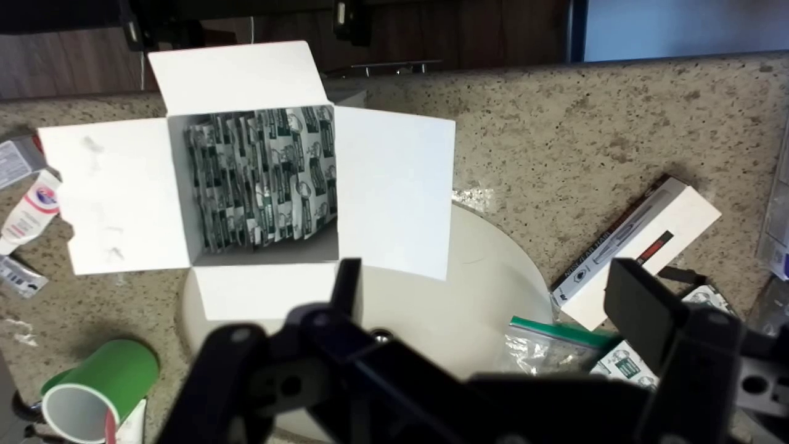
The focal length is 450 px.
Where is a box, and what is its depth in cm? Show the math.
Location: (669, 216)
Endpoints: (566, 313), (696, 191)
Span in the image = sqrt((696 - 566)^2 + (313 - 191)^2) = 178 px
True span ≈ 15.5 cm
Depth = focal length * true span / span in the image = 450 * 15.5 / 178 = 39.2 cm
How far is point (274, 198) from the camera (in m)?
0.299
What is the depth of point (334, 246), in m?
0.309
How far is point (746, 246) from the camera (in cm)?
44.5
